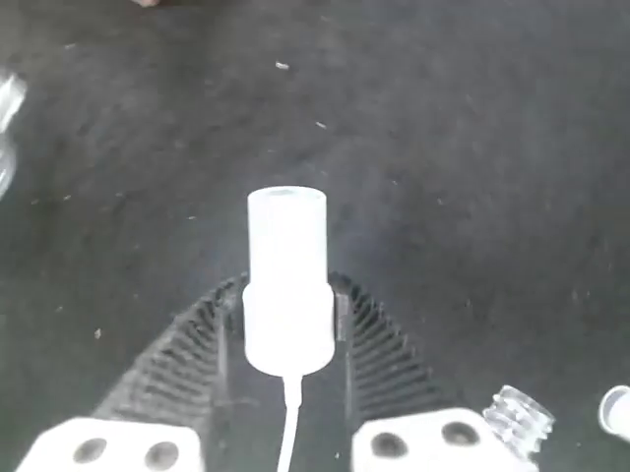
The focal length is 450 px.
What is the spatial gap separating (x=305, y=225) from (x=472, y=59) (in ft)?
0.315

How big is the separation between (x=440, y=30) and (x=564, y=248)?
91 millimetres

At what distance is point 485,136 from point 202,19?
0.112m

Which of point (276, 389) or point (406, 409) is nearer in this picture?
point (406, 409)

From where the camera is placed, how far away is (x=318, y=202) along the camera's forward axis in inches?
4.63

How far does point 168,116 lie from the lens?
16.7 cm

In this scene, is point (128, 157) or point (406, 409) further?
point (128, 157)

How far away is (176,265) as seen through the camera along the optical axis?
170 millimetres

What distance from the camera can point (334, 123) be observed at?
6.47 inches

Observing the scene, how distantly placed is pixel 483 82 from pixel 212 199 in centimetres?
10.8

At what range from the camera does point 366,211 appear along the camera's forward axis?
0.544ft

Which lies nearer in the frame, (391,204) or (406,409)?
(406,409)

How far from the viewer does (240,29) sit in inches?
6.45

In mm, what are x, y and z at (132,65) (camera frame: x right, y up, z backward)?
(-66, 62, -166)

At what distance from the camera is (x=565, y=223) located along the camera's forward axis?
0.535 ft

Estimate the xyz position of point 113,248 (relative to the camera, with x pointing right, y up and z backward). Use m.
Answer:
(-0.075, -0.007, -0.171)

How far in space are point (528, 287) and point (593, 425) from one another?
0.193ft

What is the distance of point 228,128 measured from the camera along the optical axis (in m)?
0.166

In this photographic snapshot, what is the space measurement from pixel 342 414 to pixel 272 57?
0.137 metres

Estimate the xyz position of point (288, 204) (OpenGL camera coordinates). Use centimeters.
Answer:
(-0.5, 0.7, -11.4)

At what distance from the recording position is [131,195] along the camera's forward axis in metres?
0.169
